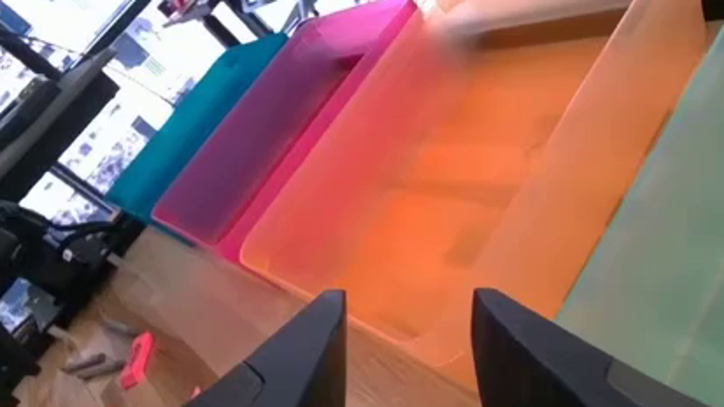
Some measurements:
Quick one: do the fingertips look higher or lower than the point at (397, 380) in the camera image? higher
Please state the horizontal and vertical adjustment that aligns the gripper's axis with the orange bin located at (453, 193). right by 1.9in, down by 2.3in
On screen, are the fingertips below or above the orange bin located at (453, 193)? below
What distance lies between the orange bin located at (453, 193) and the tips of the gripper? 10.4in
